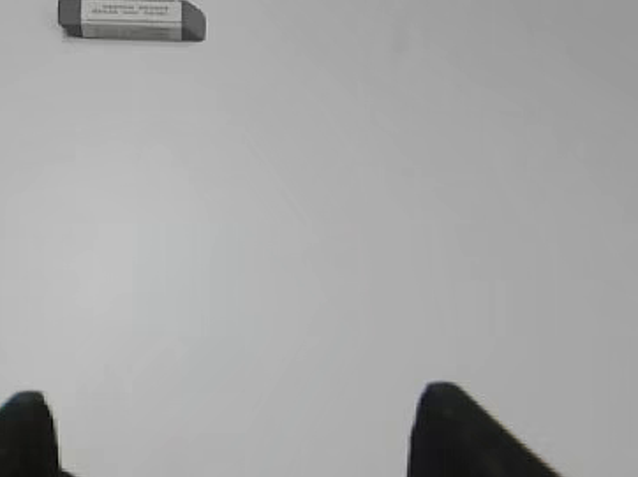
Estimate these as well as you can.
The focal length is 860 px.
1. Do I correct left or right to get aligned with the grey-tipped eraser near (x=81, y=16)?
left
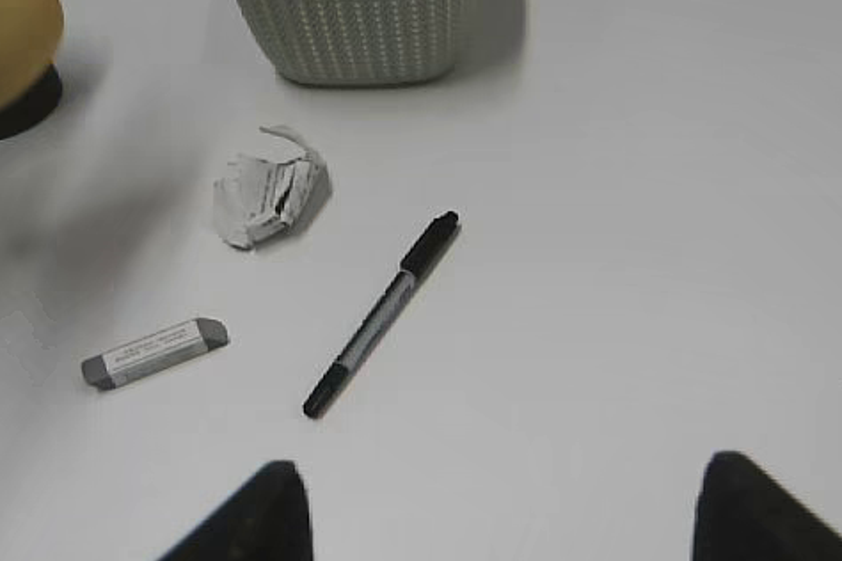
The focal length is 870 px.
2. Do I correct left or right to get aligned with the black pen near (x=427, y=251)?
left
